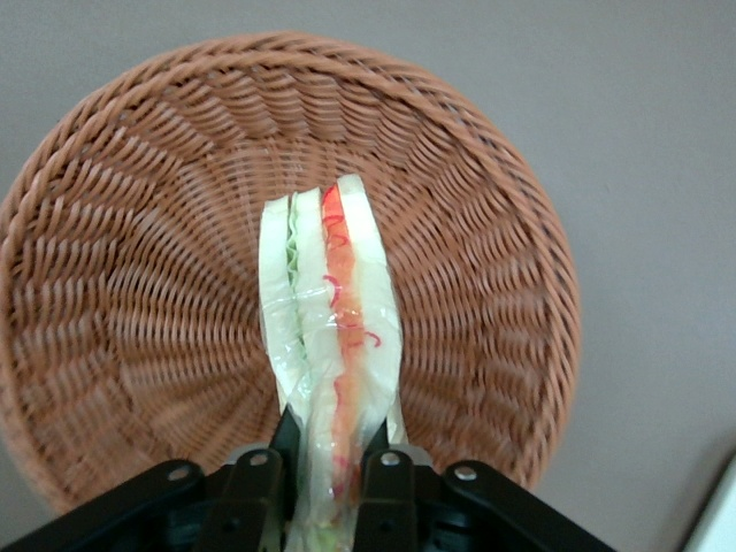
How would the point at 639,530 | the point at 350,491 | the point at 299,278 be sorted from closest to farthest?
the point at 350,491
the point at 299,278
the point at 639,530

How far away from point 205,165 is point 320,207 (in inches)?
4.48

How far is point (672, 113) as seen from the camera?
26.1cm

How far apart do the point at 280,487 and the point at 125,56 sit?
0.251 metres

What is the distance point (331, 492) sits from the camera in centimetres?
12.5

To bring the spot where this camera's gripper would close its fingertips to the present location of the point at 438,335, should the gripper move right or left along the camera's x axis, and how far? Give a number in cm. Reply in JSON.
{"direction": "right", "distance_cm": 5.1}

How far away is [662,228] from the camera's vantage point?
0.270 meters

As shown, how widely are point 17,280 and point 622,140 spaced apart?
0.335 m

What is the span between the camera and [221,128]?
0.757 ft

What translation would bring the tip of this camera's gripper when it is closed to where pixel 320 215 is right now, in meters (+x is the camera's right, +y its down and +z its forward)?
(-0.007, -0.077, 0.001)

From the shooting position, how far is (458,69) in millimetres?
254

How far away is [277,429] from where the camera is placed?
136mm

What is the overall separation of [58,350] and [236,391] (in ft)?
0.314

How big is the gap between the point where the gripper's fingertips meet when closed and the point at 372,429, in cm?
3.3

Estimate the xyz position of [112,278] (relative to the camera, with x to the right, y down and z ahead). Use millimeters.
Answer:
(-149, -2, 254)

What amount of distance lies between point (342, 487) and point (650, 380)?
0.801ft

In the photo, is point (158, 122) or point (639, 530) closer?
point (158, 122)

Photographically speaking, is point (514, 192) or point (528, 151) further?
point (528, 151)

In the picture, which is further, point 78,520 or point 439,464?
point 439,464

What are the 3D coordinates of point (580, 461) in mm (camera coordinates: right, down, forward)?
(136, 117, 289)

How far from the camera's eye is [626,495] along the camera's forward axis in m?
0.293

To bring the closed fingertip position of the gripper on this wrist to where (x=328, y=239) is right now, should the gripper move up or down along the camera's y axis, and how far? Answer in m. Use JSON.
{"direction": "up", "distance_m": 0.067}

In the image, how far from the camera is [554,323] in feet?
0.696

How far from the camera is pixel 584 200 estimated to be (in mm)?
266

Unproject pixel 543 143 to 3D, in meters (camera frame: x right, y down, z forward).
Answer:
(0.101, -0.082, 0.261)

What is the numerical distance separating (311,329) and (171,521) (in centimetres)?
6.6

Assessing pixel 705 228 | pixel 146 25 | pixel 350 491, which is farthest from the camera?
pixel 705 228
